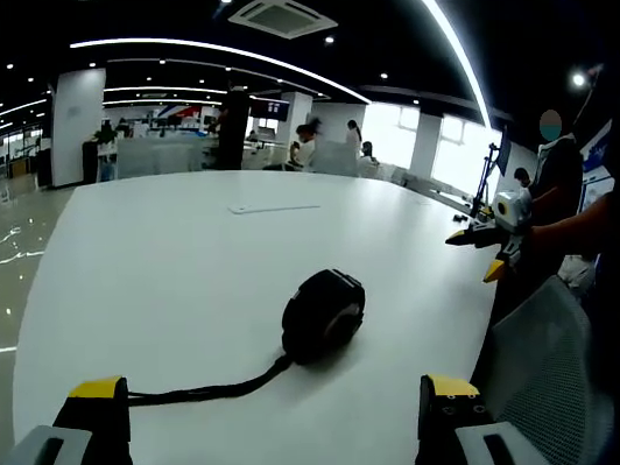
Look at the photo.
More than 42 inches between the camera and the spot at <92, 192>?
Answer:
nope
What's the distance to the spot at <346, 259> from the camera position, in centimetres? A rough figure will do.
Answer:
46 centimetres
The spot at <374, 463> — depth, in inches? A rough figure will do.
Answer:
5 inches
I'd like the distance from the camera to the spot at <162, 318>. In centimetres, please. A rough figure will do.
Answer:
23 centimetres
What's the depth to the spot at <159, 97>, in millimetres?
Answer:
5265 millimetres
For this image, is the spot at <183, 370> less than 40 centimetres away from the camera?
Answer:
yep
